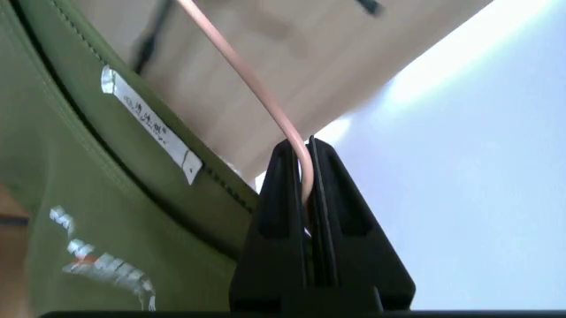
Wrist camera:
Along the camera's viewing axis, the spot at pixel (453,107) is 87.5 centimeters out.
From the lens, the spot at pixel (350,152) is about 111.2 centimeters away.
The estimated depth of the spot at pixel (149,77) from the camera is 96.2 centimeters.
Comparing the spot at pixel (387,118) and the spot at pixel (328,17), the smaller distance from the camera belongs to the spot at pixel (328,17).
